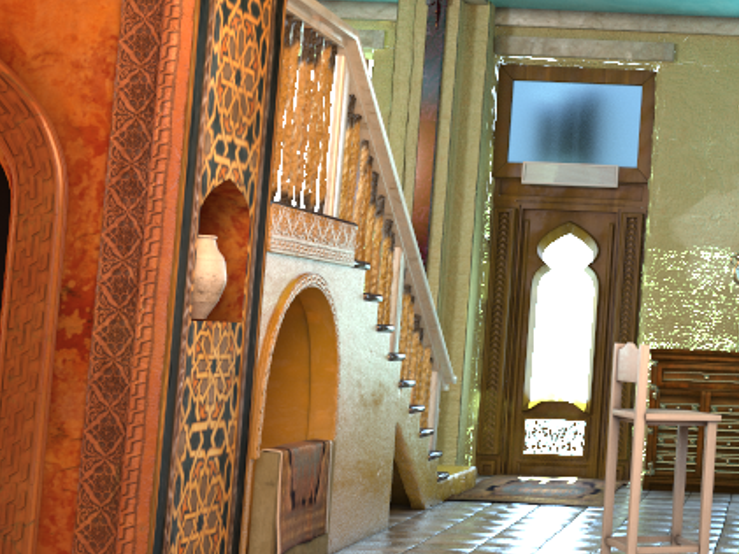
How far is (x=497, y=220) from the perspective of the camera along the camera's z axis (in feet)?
47.5

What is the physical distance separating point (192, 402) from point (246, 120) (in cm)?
137

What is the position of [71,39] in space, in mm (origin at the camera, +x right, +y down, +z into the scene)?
(-1228, -1020, 6980)

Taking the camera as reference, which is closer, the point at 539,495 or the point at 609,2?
the point at 539,495

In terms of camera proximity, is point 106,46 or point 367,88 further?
point 367,88

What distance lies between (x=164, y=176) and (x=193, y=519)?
1.60 meters

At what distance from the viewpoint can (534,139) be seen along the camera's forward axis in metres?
14.5

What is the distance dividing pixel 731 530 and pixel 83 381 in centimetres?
540

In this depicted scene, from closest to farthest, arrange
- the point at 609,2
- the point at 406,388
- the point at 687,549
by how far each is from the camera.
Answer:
the point at 687,549 → the point at 406,388 → the point at 609,2

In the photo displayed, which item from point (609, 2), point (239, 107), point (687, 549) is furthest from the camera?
point (609, 2)

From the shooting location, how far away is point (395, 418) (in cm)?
1060

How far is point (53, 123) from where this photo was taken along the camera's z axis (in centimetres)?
698

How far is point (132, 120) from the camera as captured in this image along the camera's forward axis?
686 centimetres

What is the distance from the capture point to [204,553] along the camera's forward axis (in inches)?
291

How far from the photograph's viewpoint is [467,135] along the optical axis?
14139 millimetres

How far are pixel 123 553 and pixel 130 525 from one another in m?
0.12

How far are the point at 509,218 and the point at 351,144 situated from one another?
15.4 ft

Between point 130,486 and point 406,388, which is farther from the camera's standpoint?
point 406,388

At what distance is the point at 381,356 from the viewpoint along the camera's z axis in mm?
10150

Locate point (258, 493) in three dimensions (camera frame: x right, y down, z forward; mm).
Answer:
(-500, 1103, 8105)

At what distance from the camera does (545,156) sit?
1444 centimetres

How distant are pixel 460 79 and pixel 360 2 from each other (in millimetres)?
1324

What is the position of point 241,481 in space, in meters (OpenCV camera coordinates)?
(-0.56, 1.00, 7.80)
